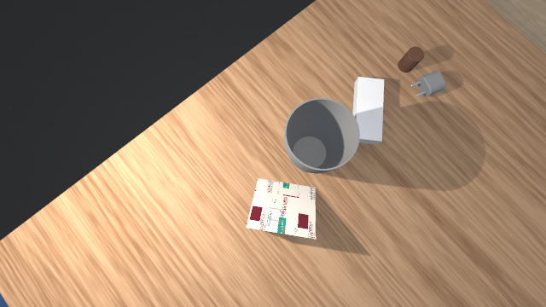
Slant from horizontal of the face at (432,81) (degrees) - 1 degree
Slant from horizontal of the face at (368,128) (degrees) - 0 degrees
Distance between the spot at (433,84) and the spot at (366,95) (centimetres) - 11 centimetres
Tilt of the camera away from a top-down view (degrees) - 11 degrees
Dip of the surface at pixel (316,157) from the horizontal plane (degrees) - 0 degrees
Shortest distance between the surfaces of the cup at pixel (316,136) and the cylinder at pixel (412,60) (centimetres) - 18 centimetres
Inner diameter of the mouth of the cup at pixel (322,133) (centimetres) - 9 centimetres
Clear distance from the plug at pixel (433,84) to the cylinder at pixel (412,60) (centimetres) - 2 centimetres
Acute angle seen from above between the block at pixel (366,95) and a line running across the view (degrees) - 84 degrees
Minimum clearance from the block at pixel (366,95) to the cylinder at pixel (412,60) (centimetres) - 5 centimetres
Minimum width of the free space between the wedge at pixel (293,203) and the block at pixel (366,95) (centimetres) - 10 centimetres
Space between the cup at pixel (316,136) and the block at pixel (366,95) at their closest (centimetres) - 4 centimetres
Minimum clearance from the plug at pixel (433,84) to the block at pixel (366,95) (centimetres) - 5 centimetres
